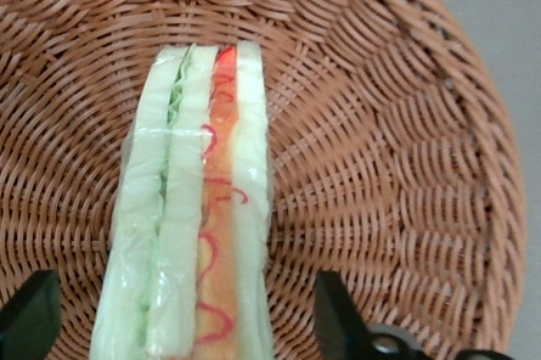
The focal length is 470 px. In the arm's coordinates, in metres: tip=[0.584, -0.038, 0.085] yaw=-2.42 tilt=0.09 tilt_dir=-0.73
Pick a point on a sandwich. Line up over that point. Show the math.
Sandwich: at (192, 232)
Going straight down, the gripper lands at: (190, 281)
Error right in the image ≈ 0.002 m
Error up in the image ≈ 0.024 m
Image right, in the arm's axes = (cos(yaw), sin(yaw)) = (cos(-2.42), sin(-2.42)) = (-0.751, -0.661)
Image up, in the arm's axes = (-sin(yaw), cos(yaw)) = (0.661, -0.751)
Move = error right · image right + error up · image up = 0.002 · (-0.751, -0.661) + 0.024 · (0.661, -0.751) = (0.014, -0.019) m
New position = tip + move = (0.584, -0.038) + (0.014, -0.019) = (0.598, -0.057) m
Length of the move = √(0.014² + (-0.019)²) = 0.024 m
Already lined up (within 0.02 m)? 0.024 ≥ 0.02, so no
